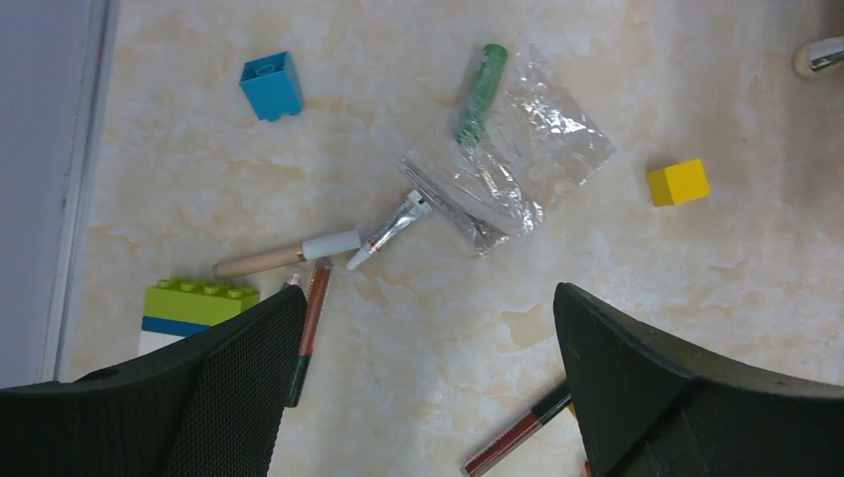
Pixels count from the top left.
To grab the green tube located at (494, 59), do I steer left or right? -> right
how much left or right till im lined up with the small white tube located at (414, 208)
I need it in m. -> 0.010 meters left
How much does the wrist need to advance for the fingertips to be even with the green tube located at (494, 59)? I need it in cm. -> about 19.4 centimeters
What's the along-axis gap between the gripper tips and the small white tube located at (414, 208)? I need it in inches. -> about 5.0 inches
